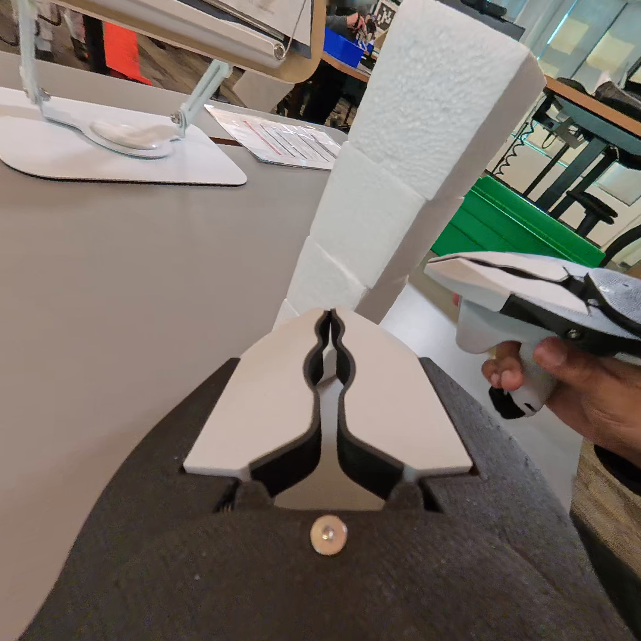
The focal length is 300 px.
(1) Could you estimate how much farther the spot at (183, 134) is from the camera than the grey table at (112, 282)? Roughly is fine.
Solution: Around 7 inches
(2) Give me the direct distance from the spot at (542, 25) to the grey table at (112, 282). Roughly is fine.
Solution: Around 298 inches
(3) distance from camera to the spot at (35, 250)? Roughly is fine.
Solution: Around 9 inches
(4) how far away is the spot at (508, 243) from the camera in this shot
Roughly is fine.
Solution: Around 16 inches
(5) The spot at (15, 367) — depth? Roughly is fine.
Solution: Around 6 inches
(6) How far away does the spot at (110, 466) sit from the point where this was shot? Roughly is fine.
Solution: Around 6 inches
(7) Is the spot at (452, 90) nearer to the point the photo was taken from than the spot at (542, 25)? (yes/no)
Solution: Yes
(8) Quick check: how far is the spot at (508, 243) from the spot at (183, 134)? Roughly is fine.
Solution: Around 18 inches
